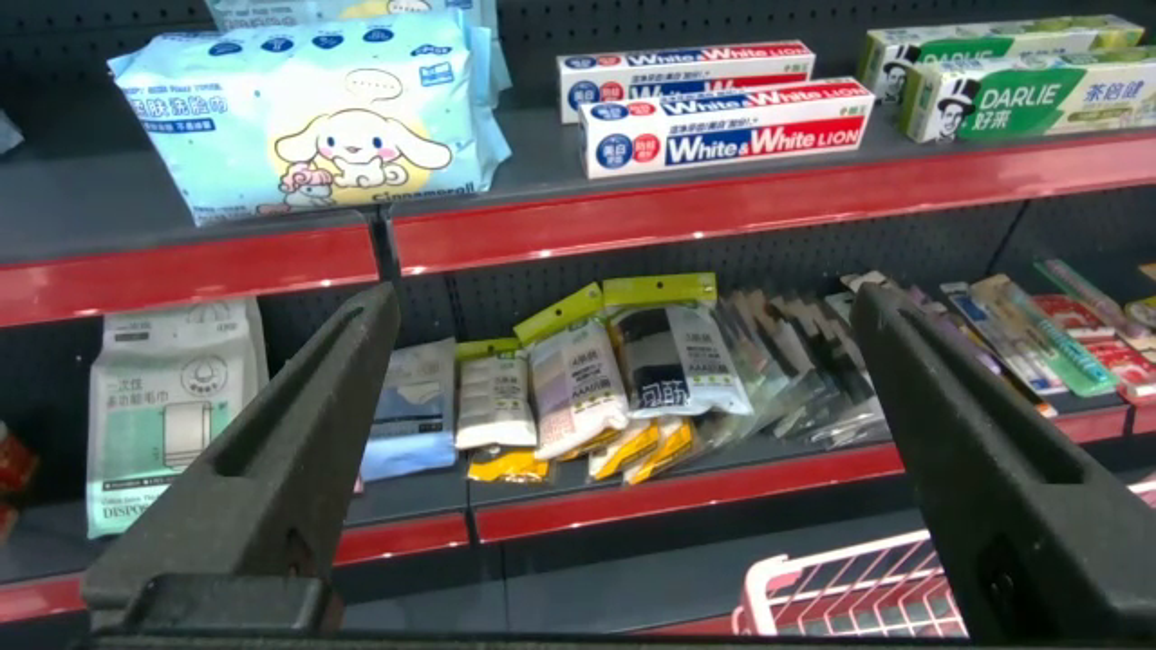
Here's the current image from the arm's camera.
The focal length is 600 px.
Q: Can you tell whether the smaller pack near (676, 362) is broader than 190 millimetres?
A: No.
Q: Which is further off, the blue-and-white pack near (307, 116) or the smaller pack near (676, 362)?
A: The smaller pack.
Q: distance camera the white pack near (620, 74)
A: 468 millimetres.
